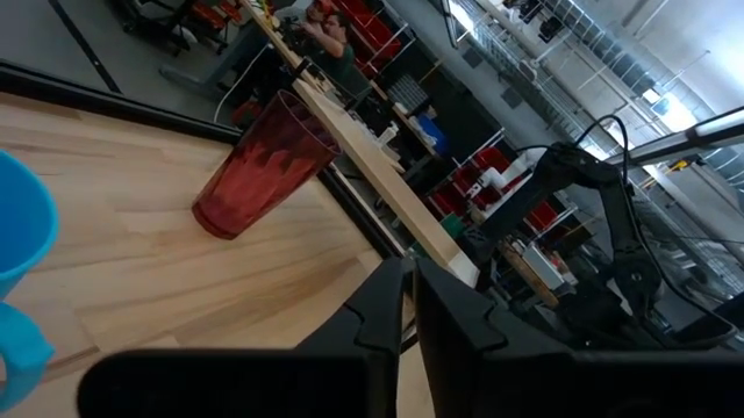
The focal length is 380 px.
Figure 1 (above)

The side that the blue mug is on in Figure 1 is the left.
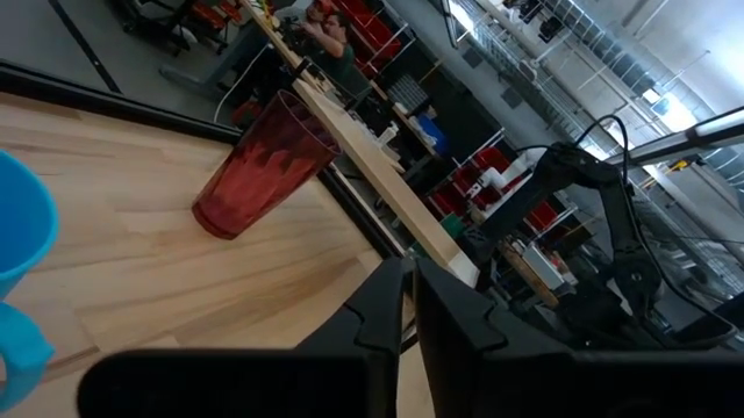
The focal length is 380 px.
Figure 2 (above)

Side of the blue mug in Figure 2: left.
